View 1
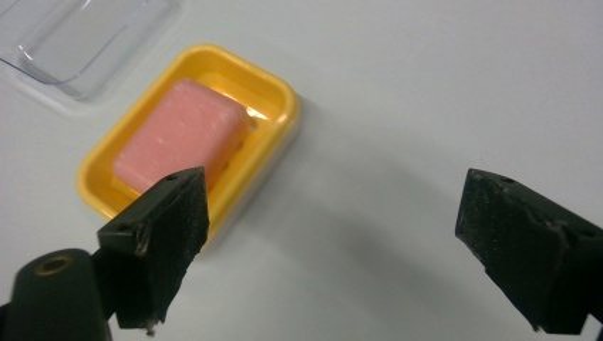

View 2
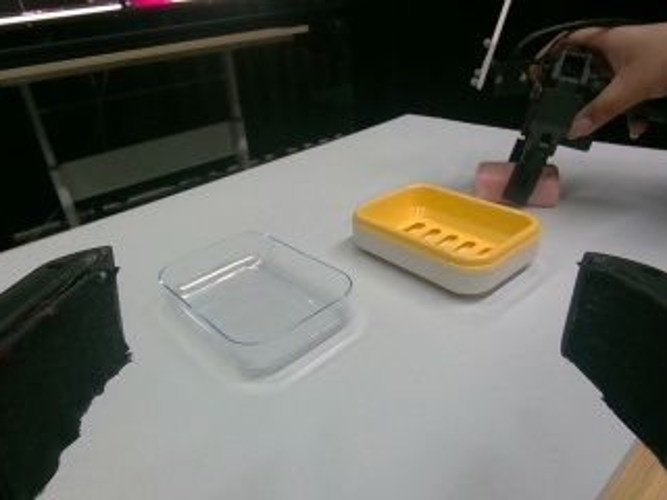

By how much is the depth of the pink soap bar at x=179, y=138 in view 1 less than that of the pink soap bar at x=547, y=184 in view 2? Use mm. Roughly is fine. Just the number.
255
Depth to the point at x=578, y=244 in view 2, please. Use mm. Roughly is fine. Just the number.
384
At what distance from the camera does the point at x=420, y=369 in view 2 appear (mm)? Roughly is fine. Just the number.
270
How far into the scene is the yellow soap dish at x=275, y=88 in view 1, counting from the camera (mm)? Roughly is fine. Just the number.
198
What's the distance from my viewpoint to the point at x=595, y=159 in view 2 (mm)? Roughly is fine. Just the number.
553
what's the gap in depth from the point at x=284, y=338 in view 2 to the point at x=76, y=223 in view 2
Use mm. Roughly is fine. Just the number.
1381
